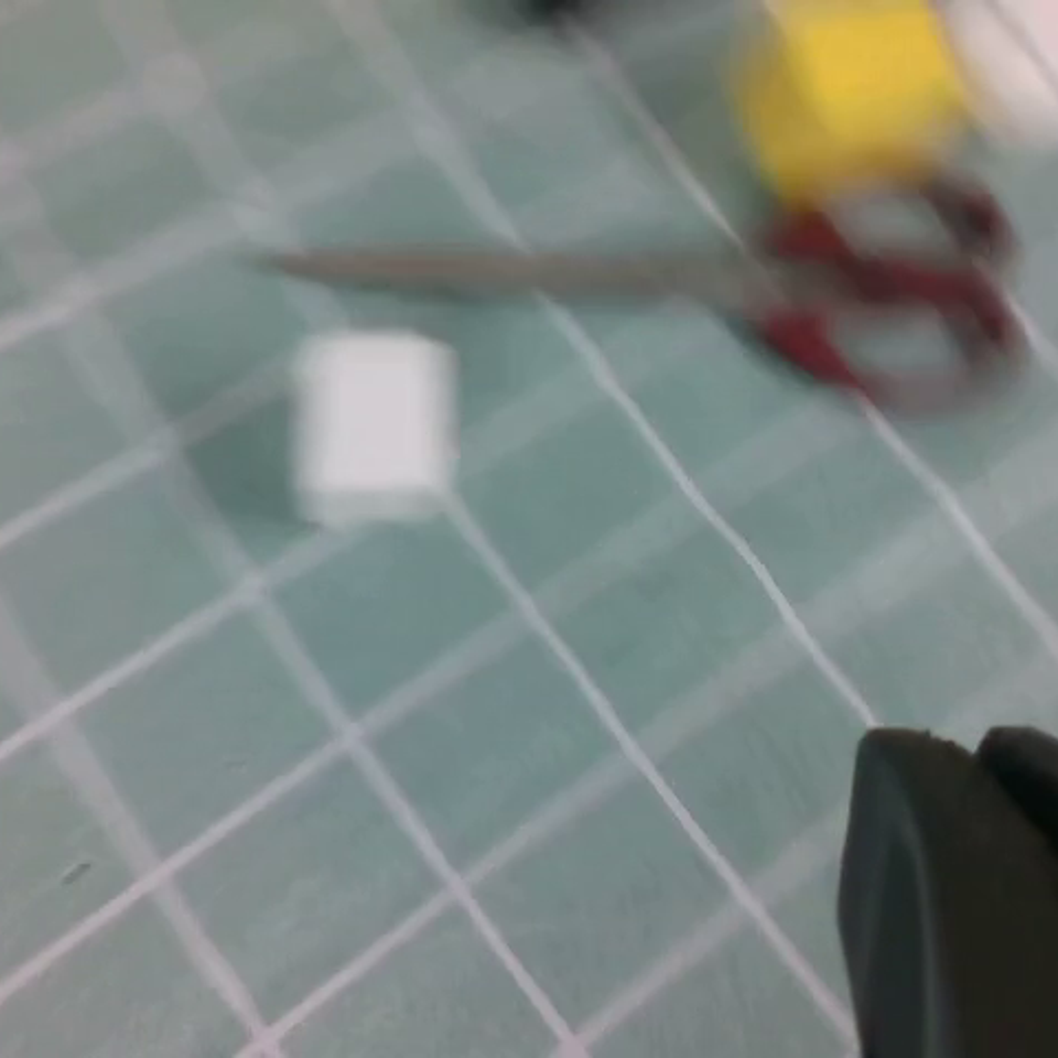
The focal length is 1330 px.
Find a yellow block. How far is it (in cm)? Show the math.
Position in the image: (849, 98)
Edges: (741, 114), (956, 63)
Span in the image = sqrt((956 - 741)^2 + (114 - 63)^2) = 221 px
True span: about 5.2 cm
Depth = focal length * true span / span in the image = 1330 * 5.2 / 221 = 31.3 cm
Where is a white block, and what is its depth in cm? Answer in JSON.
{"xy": [375, 402], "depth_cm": 27.6}
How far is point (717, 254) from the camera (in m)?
0.331
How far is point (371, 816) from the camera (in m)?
0.286
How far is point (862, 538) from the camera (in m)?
0.314
